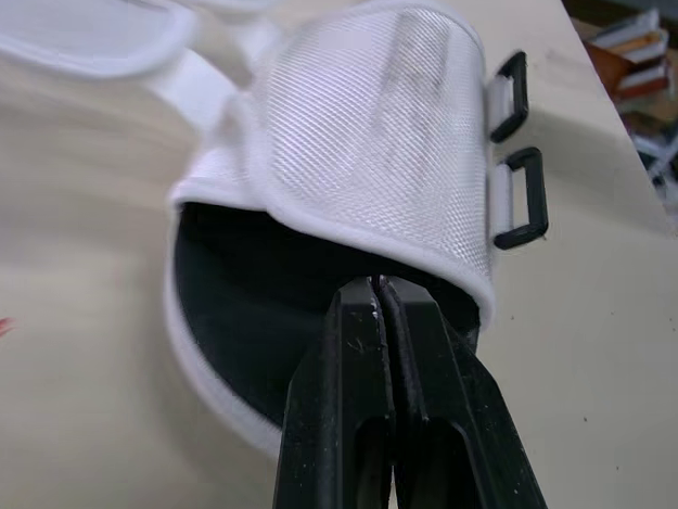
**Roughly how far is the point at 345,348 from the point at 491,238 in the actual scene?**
The segment joining the point at 345,348 and the point at 491,238 has a length of 7.4 centimetres.

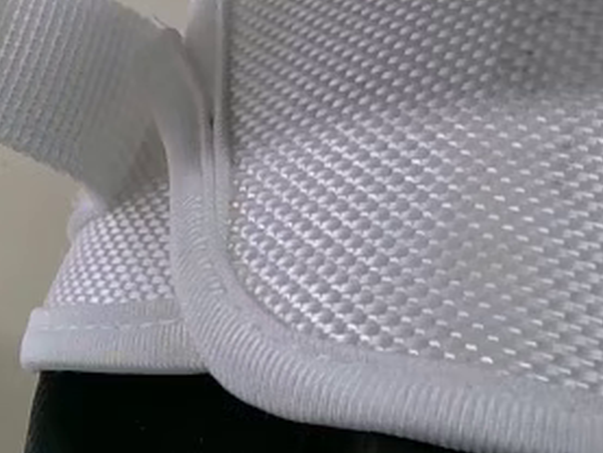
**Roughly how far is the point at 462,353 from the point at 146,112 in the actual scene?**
The segment joining the point at 462,353 and the point at 146,112 has a length of 4.8 centimetres.

